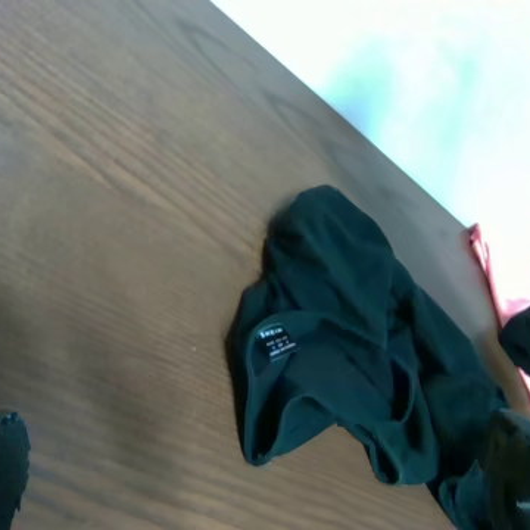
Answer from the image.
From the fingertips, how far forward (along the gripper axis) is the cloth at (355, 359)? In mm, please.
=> ~212 mm
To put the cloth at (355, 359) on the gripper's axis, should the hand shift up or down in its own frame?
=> down
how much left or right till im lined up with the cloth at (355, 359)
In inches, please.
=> right 3.1 in
